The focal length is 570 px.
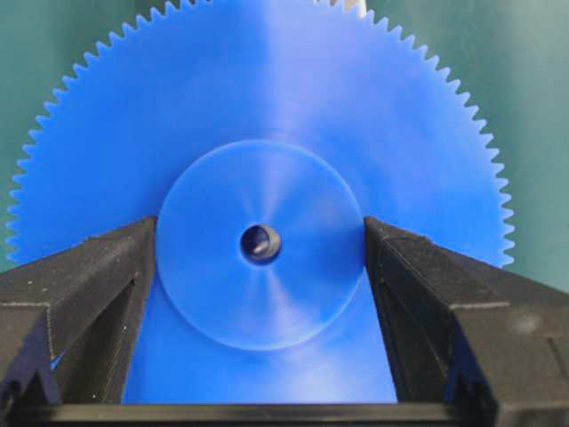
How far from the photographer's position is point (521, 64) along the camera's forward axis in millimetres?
236

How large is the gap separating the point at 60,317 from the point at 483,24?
0.684 feet

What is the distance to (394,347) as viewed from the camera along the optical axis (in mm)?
134

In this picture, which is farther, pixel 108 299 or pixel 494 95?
pixel 494 95

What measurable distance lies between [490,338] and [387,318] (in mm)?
51

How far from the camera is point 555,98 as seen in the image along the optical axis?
235 millimetres

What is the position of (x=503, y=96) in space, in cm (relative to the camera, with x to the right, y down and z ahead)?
(9.7, -4.8, 23.8)

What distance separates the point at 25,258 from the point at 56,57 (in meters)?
0.13

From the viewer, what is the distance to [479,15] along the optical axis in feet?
0.78

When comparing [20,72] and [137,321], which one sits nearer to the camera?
[137,321]

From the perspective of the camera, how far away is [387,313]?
0.458 feet

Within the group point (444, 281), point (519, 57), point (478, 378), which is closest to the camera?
point (478, 378)

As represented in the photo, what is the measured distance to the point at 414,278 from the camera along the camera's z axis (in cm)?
11.4

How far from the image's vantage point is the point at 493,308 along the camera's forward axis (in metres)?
0.10

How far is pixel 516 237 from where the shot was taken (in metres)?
0.24

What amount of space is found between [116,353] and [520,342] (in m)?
0.09

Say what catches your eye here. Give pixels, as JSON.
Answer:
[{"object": "large gear", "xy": [262, 170]}]

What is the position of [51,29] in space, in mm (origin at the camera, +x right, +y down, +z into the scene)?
(-104, -84, 262)
